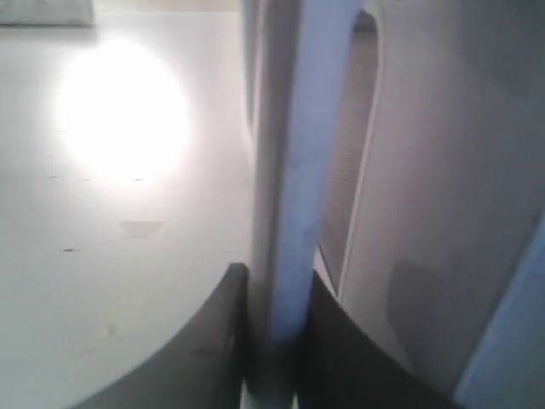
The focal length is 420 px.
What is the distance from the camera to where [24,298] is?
0.263 meters

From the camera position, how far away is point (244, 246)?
31.6cm

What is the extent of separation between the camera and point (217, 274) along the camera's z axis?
11.43 inches

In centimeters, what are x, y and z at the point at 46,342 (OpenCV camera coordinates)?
(-12.6, 8.7, 23.8)

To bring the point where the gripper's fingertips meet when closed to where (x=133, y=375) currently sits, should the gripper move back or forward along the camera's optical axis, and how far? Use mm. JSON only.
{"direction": "back", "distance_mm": 54}

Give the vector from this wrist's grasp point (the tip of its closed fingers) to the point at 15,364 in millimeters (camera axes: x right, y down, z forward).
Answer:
(-136, 63, 105)

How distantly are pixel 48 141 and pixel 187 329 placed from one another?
1.386 ft

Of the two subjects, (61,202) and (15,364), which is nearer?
(15,364)

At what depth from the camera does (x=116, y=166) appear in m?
0.401

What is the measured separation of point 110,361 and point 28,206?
6.87 inches

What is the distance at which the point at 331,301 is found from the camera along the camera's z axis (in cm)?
9.6

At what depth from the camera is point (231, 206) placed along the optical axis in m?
0.358

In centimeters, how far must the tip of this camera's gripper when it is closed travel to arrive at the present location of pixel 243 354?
2.5

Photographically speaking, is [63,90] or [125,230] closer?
[125,230]

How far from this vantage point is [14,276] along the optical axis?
0.911 feet

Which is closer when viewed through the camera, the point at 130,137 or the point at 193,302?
the point at 193,302

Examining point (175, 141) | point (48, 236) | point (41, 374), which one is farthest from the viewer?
point (175, 141)

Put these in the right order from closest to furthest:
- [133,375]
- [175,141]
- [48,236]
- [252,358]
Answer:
[133,375] < [252,358] < [48,236] < [175,141]

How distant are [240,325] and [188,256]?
0.220 metres

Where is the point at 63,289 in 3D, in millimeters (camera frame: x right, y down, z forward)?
(-133, 66, 271)

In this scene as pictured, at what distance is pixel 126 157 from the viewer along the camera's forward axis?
0.417 meters

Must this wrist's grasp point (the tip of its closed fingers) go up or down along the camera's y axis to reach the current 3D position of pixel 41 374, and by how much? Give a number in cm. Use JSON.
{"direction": "down", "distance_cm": 6.7}

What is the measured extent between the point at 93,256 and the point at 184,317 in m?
0.088

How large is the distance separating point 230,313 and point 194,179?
30.9 cm

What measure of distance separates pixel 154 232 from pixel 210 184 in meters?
0.079

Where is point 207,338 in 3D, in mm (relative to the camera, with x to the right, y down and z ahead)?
(-12, 28, 79)

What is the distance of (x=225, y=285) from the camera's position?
0.101 metres
